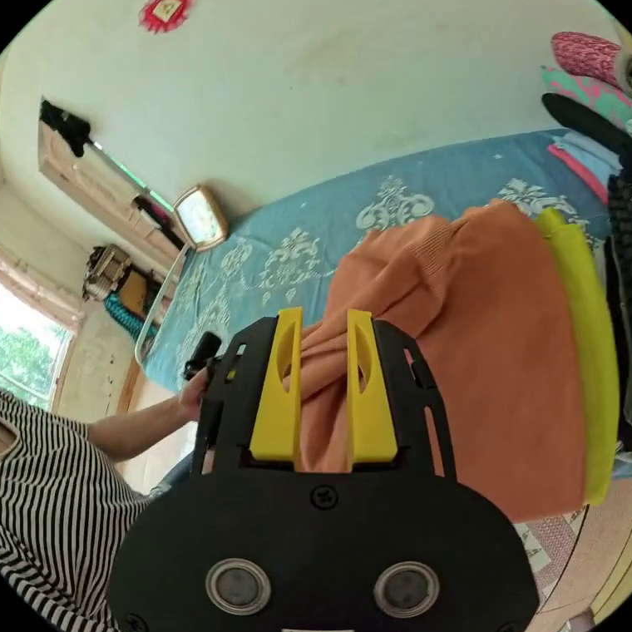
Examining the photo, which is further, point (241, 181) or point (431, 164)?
point (241, 181)

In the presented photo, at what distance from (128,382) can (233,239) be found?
3.120 m

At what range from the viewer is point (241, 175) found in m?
1.032

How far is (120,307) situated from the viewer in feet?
7.081

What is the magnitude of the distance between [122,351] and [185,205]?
8.965 ft

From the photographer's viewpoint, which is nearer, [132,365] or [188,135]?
[188,135]

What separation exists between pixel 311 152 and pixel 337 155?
0.112 meters

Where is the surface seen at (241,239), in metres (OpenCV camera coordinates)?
(-0.388, -0.392, 1.141)

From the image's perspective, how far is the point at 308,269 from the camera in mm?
740

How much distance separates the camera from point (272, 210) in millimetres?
1093

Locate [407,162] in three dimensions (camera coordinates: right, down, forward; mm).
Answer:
(337, -573, 719)

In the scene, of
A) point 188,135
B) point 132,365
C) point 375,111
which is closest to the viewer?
point 375,111

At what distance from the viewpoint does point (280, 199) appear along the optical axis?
110.3 cm

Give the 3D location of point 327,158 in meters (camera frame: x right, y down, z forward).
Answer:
(0.042, -0.674, 0.868)

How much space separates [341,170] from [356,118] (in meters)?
0.249

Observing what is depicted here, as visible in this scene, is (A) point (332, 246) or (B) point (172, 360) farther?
(B) point (172, 360)

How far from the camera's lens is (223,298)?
3.203ft

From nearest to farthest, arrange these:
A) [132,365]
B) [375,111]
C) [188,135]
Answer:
1. [375,111]
2. [188,135]
3. [132,365]

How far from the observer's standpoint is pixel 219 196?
3.914ft

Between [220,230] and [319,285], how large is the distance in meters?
0.879

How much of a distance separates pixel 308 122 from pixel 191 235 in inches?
41.69

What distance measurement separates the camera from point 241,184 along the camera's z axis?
1.084 metres

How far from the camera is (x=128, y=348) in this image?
2765 mm
